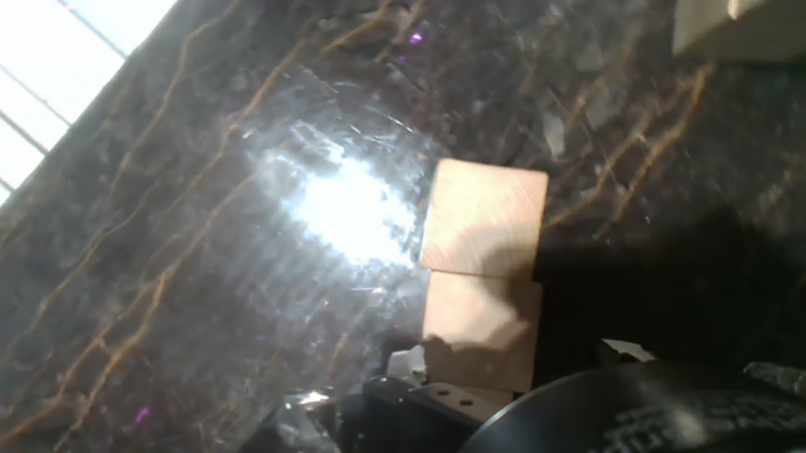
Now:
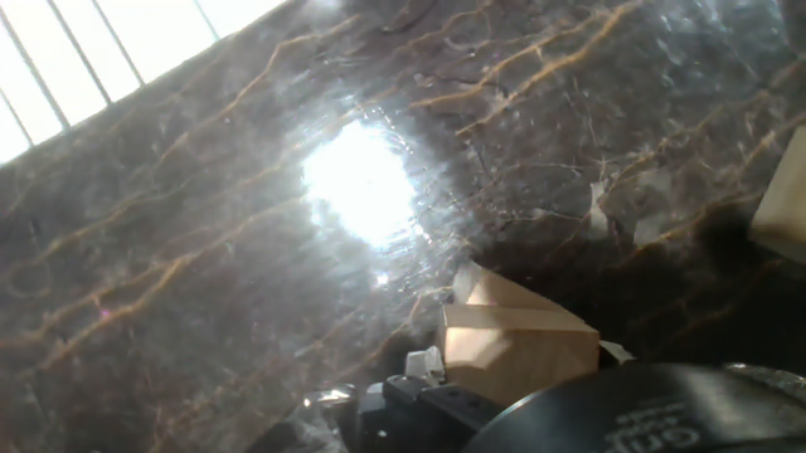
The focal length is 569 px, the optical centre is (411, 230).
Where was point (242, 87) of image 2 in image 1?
[164, 91]
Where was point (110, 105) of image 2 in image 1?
[47, 154]
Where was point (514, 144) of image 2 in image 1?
[432, 51]
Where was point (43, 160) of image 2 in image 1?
[3, 230]
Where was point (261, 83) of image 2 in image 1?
[181, 81]
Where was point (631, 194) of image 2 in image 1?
[556, 56]
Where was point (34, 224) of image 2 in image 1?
[16, 293]
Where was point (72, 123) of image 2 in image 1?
[16, 186]
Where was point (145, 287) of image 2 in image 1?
[142, 312]
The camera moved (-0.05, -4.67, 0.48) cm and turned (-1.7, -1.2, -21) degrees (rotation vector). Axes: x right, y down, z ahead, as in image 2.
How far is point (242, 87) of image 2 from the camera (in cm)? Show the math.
In image 1: (164, 91)
Lens distortion: small
With the camera's turn undone = (164, 91) rotated by (1.7, 1.2, 21) degrees = (245, -3)
Shift in y = -3 - 87 = -90 px
Pixels from centre = -3 - 230 = -233 px
Depth = (focal length × move down - pixels from centre × move ahead) / shift = (569 × (-4.67) - (-233) × 0.48) / (-90) = (-2657.23 - (-111.84)) / (-90) = -2545.39 / (-90) = 28.3 cm
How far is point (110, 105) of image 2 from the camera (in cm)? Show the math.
In image 1: (47, 154)
Lens distortion: small
With the camera's turn undone = (47, 154) rotated by (1.7, 1.2, 21) degrees = (115, 15)
Shift in y = 15 - 105 = -90 px
Pixels from centre = 15 - 230 = -215 px
Depth = (focal length × move down - pixels from centre × move ahead) / shift = (569 × (-4.67) - (-215) × 0.48) / (-90) = (-2657.23 - (-103.2)) / (-90) = -2554.03 / (-90) = 28.4 cm
